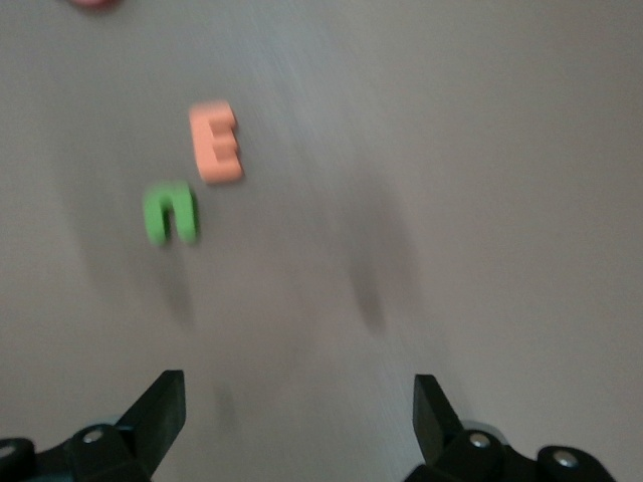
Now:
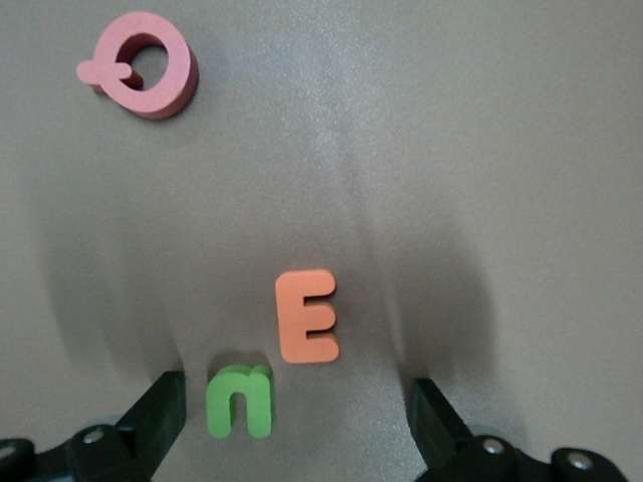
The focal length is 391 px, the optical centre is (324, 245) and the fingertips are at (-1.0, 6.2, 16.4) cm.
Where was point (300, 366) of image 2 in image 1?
[215, 186]
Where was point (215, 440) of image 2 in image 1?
[155, 248]
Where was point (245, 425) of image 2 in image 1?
[176, 234]
